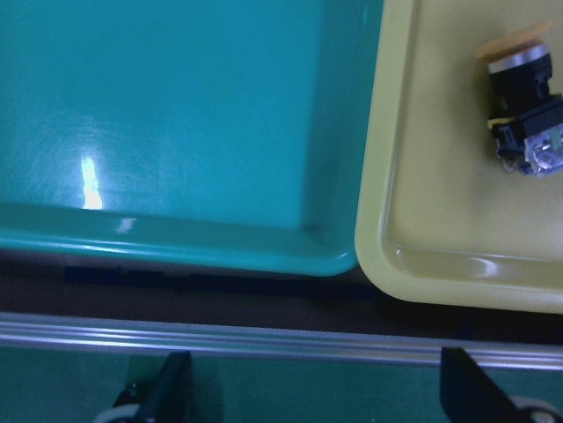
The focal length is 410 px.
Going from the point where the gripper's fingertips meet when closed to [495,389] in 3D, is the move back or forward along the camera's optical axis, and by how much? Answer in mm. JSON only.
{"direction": "back", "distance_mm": 46}

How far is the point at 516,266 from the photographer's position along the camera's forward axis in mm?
243

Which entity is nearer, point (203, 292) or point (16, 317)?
point (16, 317)

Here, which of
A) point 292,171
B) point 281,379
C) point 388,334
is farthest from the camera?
point 292,171

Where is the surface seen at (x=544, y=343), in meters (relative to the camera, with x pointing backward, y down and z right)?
(-0.211, 0.068, 0.135)

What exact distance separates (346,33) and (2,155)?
0.675 ft

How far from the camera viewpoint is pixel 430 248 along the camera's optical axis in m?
0.246

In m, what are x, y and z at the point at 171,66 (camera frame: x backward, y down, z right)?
(-0.227, -0.080, -0.062)

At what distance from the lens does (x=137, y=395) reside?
0.593 feet

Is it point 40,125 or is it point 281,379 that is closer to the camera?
point 281,379

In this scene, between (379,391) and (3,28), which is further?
(3,28)

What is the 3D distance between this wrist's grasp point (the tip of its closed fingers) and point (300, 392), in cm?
3.8

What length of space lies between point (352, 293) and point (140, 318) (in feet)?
0.405

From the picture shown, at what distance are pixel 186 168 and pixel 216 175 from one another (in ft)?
0.059

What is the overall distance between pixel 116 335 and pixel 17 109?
5.53 inches

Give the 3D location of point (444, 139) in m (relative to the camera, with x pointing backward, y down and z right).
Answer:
(-0.237, -0.042, 0.093)

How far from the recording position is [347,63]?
229 mm

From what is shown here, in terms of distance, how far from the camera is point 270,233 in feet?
0.778

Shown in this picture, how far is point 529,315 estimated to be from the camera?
23.6cm

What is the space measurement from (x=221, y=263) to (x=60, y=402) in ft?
0.318

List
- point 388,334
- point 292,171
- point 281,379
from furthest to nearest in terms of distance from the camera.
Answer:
point 292,171 → point 388,334 → point 281,379

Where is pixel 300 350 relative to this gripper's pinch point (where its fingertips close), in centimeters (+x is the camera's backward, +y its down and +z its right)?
(-2.8, 0.6, -0.4)

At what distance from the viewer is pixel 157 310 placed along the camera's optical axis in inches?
8.67

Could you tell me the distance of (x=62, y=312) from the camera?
0.209 metres

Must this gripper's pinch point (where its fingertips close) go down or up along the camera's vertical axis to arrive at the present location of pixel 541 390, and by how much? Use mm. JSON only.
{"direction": "down", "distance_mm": 26}

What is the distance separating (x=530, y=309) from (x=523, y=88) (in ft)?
0.390

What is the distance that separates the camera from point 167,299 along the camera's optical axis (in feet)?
0.772
